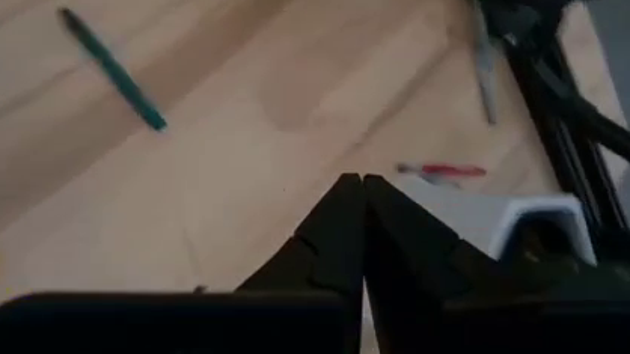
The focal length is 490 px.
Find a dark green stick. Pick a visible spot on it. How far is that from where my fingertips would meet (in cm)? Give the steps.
Where the fingertips would meet: pixel (367, 202), depth ~ 11.0 cm
Dark green stick: pixel (115, 70), depth ~ 29.0 cm
Forward = object depth - fingertip depth = 29.0 - 11.0 = 18.0 cm
Right of the fingertips ~ -13.4 cm
Down from the fingertips ~ -4.7 cm
Distance = sqrt(forward**2 + right**2 + down**2) = sqrt(18.0**2 + (-13.4)**2 + (-4.7)**2) = 22.9 cm
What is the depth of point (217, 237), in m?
0.33
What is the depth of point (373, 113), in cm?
41.0
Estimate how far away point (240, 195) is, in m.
0.34
